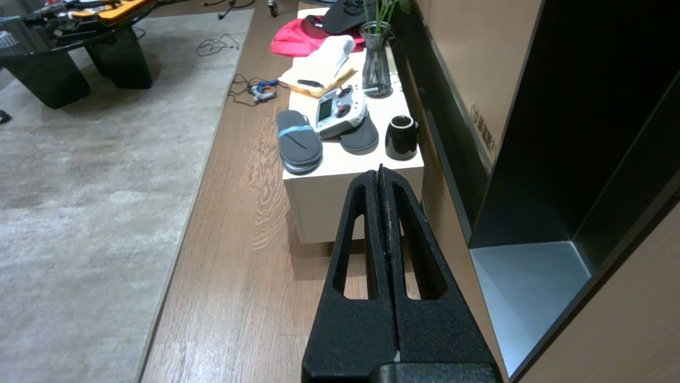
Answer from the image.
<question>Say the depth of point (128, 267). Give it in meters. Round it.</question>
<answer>1.31 meters.</answer>
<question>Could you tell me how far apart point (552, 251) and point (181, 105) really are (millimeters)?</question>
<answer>1881 millimeters.</answer>
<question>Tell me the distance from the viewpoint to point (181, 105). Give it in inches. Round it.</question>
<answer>79 inches.</answer>
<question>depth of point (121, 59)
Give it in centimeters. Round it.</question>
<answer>203 centimeters.</answer>
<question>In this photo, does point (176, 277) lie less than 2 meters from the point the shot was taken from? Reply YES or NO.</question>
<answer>YES.</answer>
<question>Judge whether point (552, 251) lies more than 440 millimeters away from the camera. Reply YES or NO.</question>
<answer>YES.</answer>
